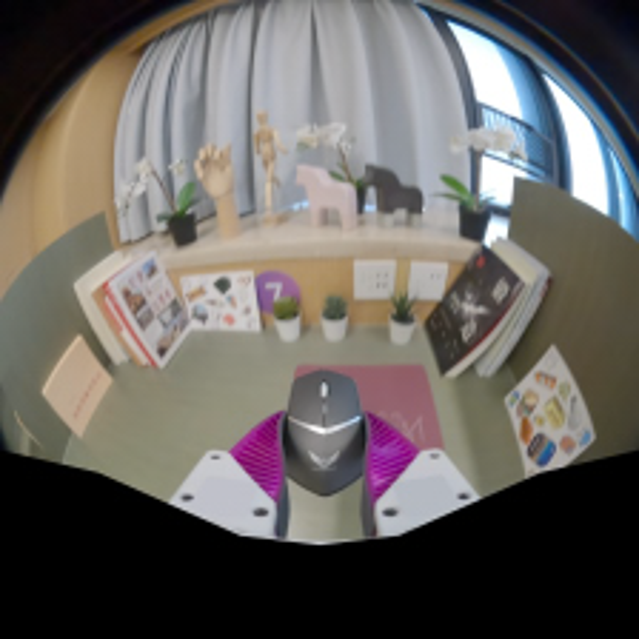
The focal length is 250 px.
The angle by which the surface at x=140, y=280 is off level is 77°.
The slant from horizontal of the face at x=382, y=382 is 2°.
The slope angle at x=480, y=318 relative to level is 65°.
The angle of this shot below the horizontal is 36°.
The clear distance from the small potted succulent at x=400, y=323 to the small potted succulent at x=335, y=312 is 4 in.
